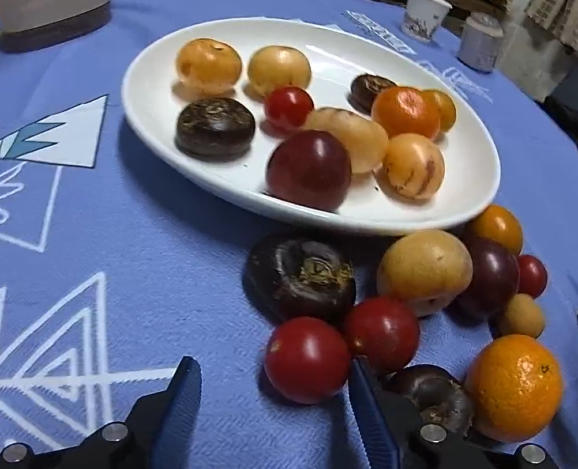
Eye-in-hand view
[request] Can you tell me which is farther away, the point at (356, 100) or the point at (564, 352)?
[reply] the point at (356, 100)
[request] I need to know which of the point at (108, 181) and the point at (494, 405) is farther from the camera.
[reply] the point at (108, 181)
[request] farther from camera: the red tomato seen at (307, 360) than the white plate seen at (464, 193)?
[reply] no
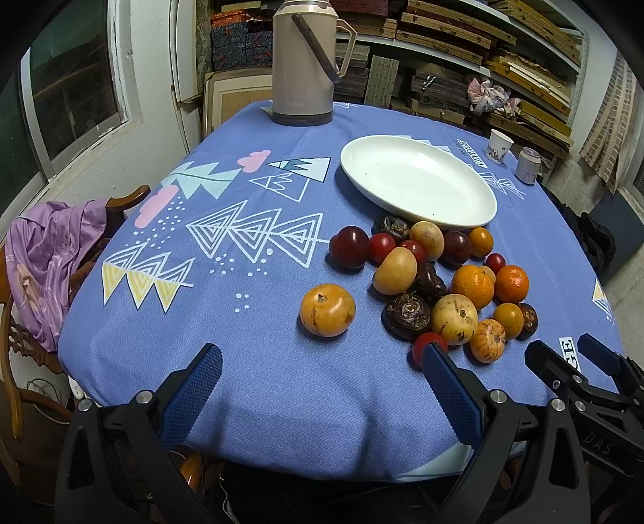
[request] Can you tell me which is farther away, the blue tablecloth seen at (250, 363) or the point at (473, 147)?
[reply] the point at (473, 147)
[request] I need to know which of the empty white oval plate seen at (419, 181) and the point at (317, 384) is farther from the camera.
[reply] the empty white oval plate seen at (419, 181)
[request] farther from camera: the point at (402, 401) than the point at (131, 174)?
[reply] no
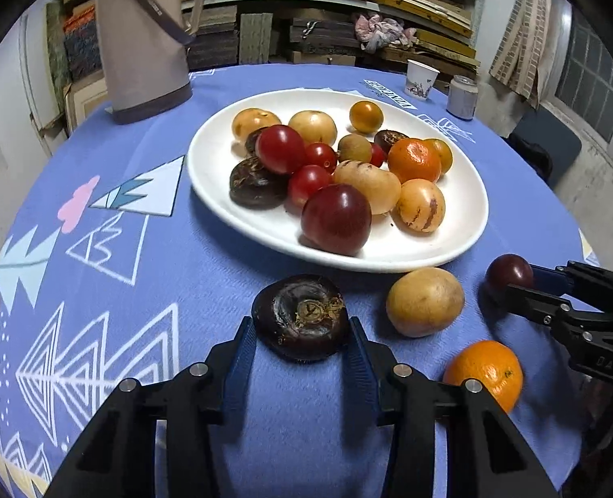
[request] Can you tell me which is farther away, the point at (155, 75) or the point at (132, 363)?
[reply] the point at (155, 75)
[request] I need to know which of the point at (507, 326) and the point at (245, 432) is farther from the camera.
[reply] the point at (507, 326)
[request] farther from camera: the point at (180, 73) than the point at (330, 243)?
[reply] yes
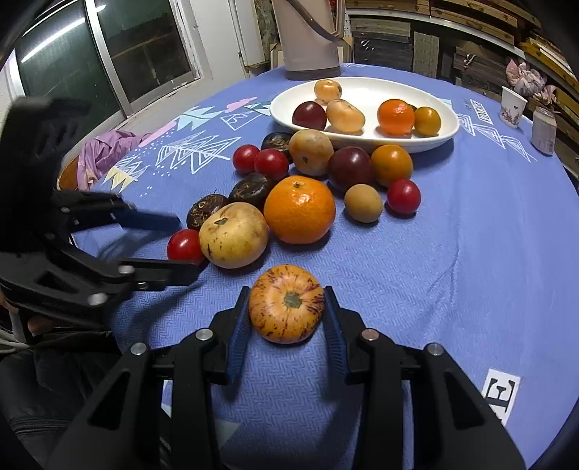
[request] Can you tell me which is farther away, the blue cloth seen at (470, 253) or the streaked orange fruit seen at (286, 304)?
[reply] the blue cloth
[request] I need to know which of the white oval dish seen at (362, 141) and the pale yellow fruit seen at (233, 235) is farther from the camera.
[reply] the white oval dish
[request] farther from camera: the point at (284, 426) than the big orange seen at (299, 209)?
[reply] no
